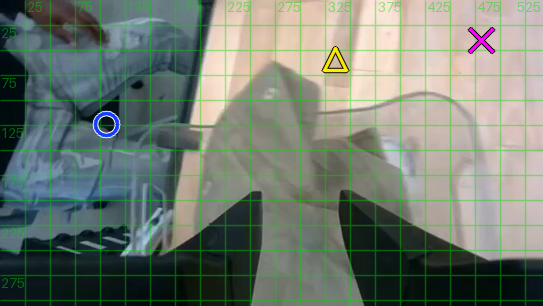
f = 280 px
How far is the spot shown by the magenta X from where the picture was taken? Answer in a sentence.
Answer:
The depth of the spot shown by the magenta X is 265 mm.
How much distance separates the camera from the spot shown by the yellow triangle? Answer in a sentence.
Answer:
In camera coordinates, the spot shown by the yellow triangle has a depth of 301 mm.
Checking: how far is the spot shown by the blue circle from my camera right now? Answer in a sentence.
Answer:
The camera is separated from the spot shown by the blue circle by 814 mm.
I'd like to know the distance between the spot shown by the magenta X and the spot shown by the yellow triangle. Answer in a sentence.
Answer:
The spot shown by the magenta X and the spot shown by the yellow triangle sit about 141 mm from each other.
